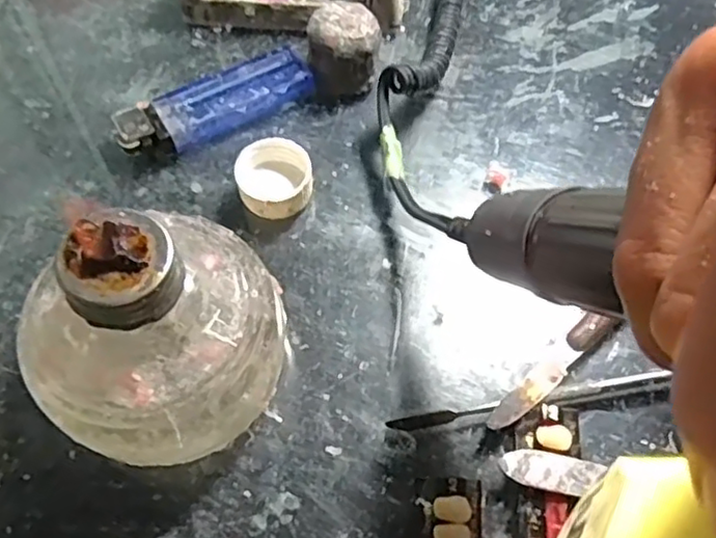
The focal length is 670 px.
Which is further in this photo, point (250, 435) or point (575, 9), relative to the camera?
point (575, 9)

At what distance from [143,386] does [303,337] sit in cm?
6.9

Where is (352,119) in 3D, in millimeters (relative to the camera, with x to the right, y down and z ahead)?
(-2, -64, 292)

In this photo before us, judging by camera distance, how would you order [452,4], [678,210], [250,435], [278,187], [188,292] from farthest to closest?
[452,4] → [278,187] → [250,435] → [188,292] → [678,210]

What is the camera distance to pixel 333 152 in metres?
0.284

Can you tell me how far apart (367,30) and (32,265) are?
159 millimetres

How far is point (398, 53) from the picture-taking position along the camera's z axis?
0.310 m

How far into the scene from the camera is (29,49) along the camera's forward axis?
30.7 cm

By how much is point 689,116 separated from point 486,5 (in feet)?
0.826

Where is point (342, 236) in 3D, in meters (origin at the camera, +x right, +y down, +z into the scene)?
(-0.006, -0.013, 0.265)

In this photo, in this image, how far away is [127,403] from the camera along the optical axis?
0.611ft

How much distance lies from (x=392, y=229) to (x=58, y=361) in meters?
0.129

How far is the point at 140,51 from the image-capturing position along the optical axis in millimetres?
309

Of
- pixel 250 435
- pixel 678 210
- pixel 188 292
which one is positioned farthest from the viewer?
pixel 250 435

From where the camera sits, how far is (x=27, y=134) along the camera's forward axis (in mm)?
286

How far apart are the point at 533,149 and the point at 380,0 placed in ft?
0.314

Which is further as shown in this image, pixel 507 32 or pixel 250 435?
pixel 507 32

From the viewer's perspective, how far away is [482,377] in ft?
0.782

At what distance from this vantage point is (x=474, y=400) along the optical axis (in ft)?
0.768

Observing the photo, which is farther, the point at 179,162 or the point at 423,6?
the point at 423,6

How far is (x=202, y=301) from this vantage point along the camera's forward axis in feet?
0.642

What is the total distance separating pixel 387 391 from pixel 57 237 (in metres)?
0.139

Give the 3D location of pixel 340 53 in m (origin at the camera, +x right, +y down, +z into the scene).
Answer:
(-0.007, -0.088, 0.276)
